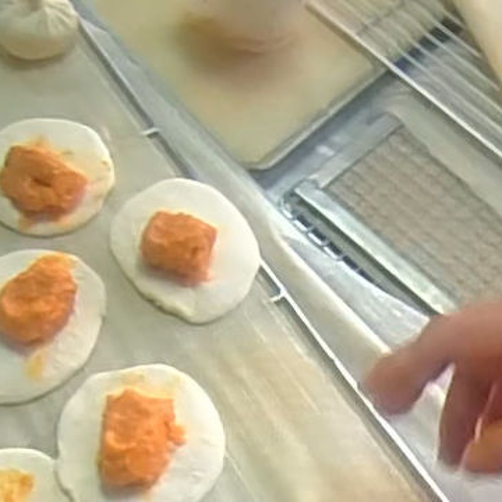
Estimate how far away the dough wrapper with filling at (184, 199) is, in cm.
50.3
